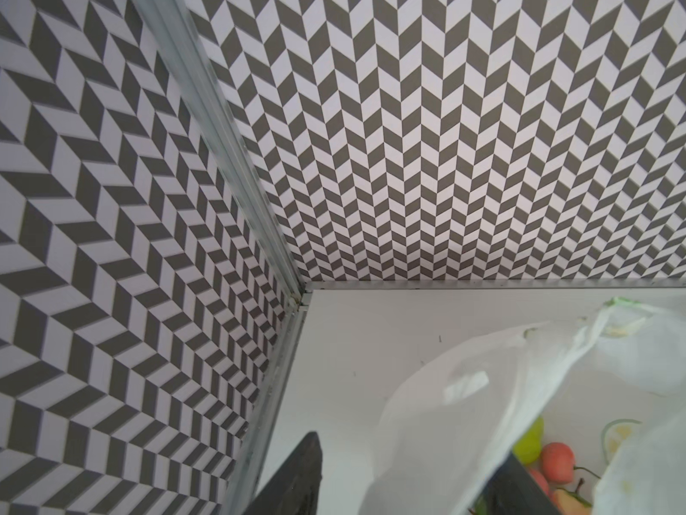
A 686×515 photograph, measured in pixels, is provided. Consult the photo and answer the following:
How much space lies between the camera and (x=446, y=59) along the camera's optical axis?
12.12 inches

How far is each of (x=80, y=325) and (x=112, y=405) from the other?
7.9 cm

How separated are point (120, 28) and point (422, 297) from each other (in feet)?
1.658

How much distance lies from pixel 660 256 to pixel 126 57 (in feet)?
2.685

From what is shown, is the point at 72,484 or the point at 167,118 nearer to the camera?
the point at 72,484

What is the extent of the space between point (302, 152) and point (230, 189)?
0.113 meters

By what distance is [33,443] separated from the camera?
22.9 centimetres

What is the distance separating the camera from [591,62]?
0.948 ft

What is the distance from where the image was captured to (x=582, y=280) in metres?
0.514

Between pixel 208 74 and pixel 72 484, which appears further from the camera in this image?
pixel 208 74

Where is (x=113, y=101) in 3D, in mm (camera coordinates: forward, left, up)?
(269, 196, 126)

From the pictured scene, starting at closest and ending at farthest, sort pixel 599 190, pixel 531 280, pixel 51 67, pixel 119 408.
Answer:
pixel 51 67, pixel 119 408, pixel 599 190, pixel 531 280

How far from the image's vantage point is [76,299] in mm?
250

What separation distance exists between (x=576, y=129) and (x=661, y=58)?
0.305ft

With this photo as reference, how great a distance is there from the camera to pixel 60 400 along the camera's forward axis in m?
0.244

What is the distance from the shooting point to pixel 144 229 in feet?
0.993

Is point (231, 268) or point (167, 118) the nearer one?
point (167, 118)

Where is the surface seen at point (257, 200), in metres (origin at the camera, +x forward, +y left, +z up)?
(0.461, 0.130, 0.083)

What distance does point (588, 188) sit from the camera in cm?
39.9

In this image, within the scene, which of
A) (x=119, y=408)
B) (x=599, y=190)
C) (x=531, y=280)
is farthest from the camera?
(x=531, y=280)

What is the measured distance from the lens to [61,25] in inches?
9.19

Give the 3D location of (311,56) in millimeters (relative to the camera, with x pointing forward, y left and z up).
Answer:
(330, 33, 214)

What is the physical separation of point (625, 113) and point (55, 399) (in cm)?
63.1
